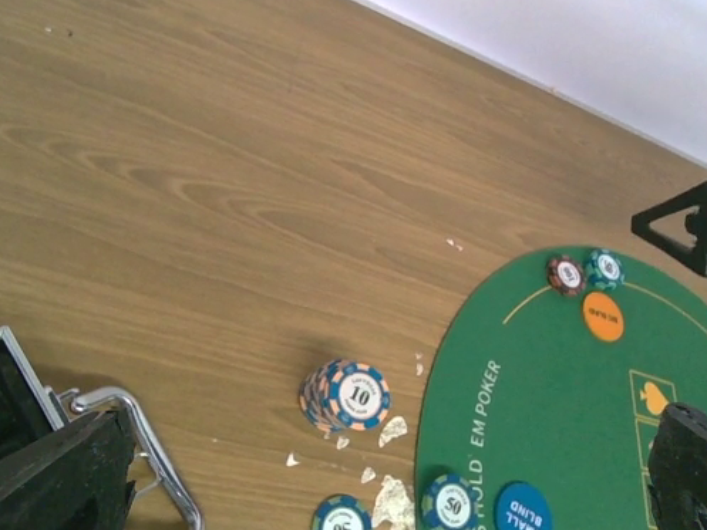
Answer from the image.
farther from camera (the spot at (638, 104) vs the spot at (663, 320))	The spot at (638, 104)
dist the spot at (663, 320) to the spot at (638, 104)	30 cm
depth of the spot at (239, 189)	43 cm
nearer of the spot at (706, 370) and the spot at (336, 326)	The spot at (336, 326)
shallower of the spot at (454, 172) and the spot at (71, 473)	The spot at (71, 473)
the spot at (239, 189) / the spot at (706, 370) distance	49 cm
